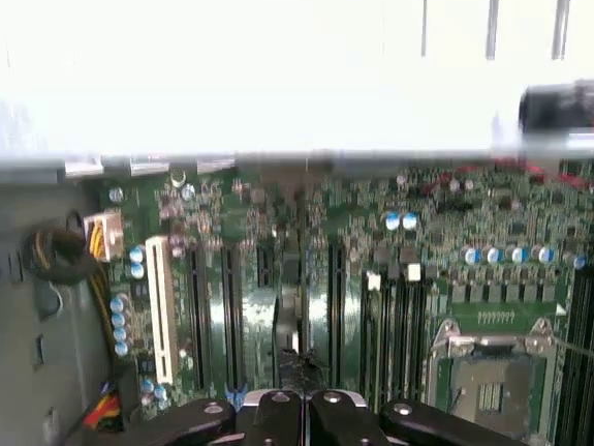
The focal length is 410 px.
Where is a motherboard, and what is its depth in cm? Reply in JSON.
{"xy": [423, 276], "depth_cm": 22.2}
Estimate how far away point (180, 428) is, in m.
0.090
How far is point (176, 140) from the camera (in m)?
0.079
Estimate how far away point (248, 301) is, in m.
0.242
